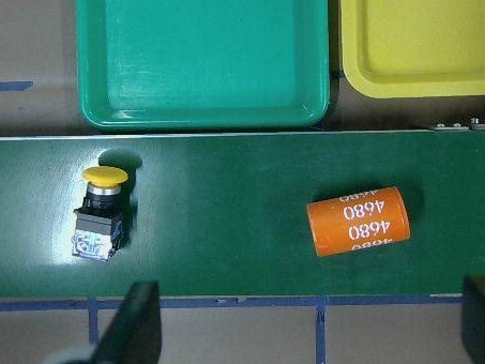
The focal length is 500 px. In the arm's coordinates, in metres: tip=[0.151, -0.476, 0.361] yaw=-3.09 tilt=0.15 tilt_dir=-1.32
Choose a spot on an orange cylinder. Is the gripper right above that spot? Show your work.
Orange cylinder: at (362, 220)
Where the gripper would land: (295, 184)
Offset right in the picture ≈ 0.057 m
Offset up in the picture ≈ -0.029 m
Picture right, in the arm's axes = (cos(yaw), sin(yaw)) = (cos(-3.09), sin(-3.09)) = (-0.999, -0.052)
Picture up, in the arm's axes = (-sin(yaw), cos(yaw)) = (0.052, -0.999)
Move = offset right * picture right + offset up * picture up = 0.057 * (-0.999, -0.052) + (-0.029) * (0.052, -0.999) = (-0.058, 0.026) m
New position = tip + move = (0.151, -0.476) + (-0.058, 0.026) = (0.093, -0.450) m
Distance to move = sqrt((-0.058)^2 + 0.026^2) = 0.064 m
Lined up (within 0.02 m)? 0.064 >= 0.02, so no
